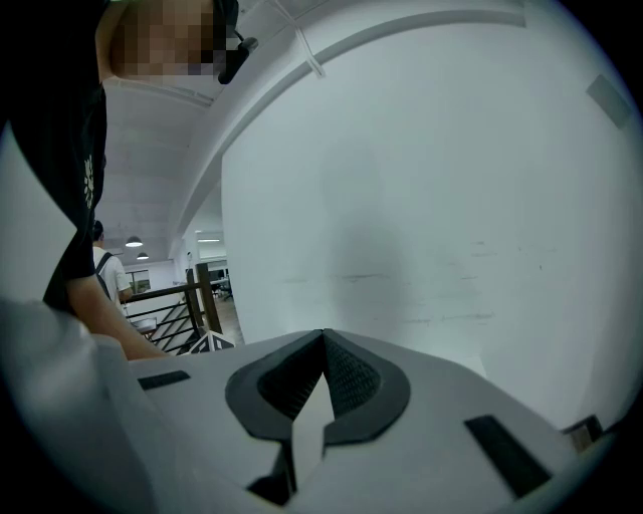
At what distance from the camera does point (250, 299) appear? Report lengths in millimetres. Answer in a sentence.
The camera is separated from point (250, 299) by 874 mm.
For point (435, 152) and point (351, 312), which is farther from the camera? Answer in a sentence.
Given point (435, 152) and point (351, 312), the farther one from the lens is point (351, 312).
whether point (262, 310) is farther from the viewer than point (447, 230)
Yes.
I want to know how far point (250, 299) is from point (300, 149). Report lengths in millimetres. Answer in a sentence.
The distance separating point (250, 299) and point (300, 149) is roughly 871 mm.
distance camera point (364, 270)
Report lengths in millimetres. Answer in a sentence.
From the viewpoint of this photo, point (364, 270) is 467 mm away.
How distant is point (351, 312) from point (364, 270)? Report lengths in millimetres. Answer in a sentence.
Point (351, 312) lies at a distance from point (364, 270) of about 159 mm.
